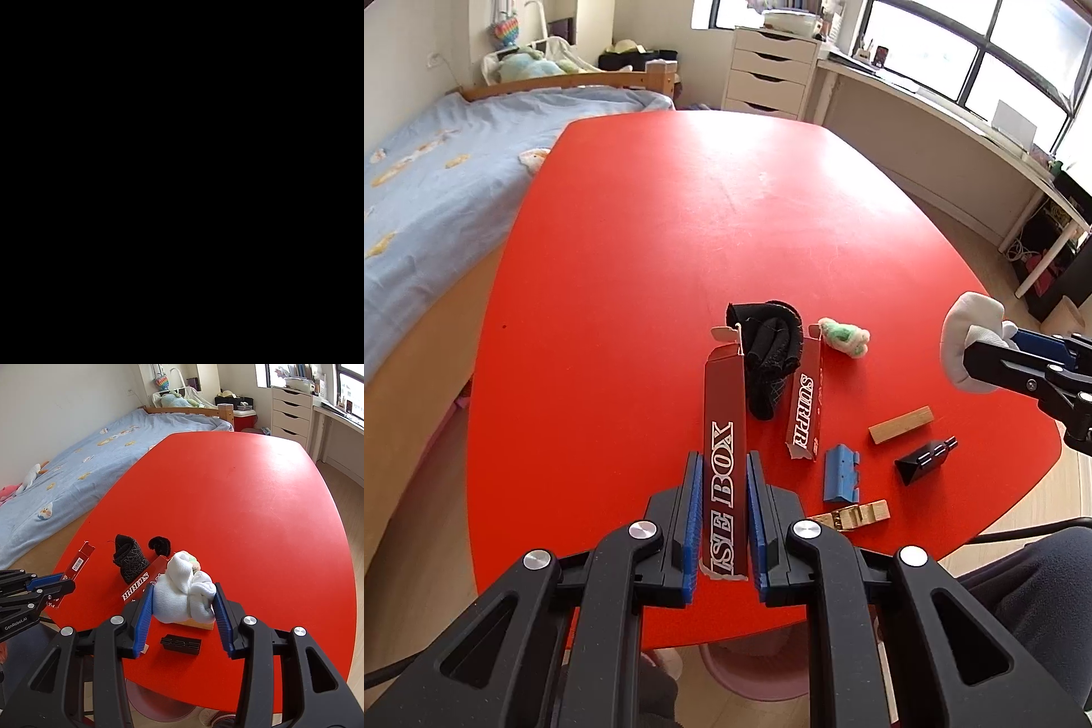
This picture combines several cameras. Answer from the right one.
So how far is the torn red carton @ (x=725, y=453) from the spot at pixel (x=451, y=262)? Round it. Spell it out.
twenty-one inches
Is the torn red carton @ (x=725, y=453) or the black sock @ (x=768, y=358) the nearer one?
the torn red carton
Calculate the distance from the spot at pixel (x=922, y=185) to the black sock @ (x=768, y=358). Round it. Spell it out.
eighty-one inches
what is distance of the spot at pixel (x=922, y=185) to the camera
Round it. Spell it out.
sixty-two inches
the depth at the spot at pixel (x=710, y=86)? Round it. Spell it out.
sixty-one inches
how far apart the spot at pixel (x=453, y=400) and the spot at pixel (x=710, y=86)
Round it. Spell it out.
eighty-one inches
